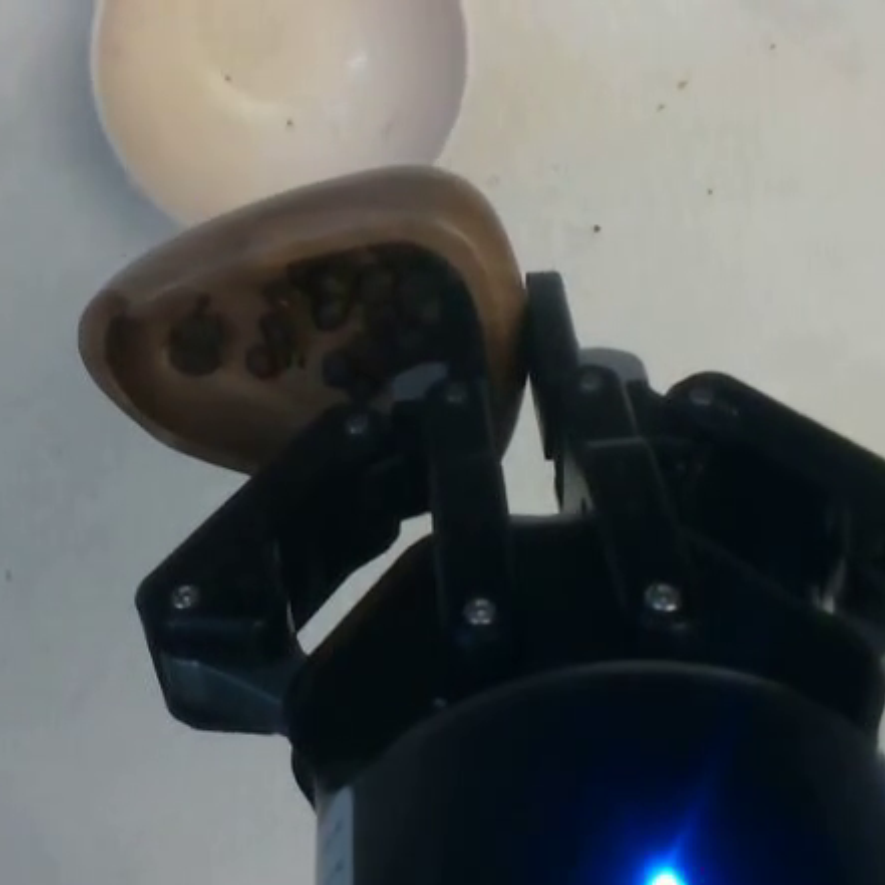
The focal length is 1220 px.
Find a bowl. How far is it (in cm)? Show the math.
Position in the image: (233, 101)
Endpoints: (99, 112), (458, 112)
Size in the image = 458 - 99 = 359 px
Actual size: about 11.7 cm
Distance = focal length * actual size / size in the image = 1220 * 11.7 / 359 = 39.8 cm
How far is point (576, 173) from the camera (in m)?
0.472
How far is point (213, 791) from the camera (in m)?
0.644
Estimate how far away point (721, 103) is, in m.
0.462
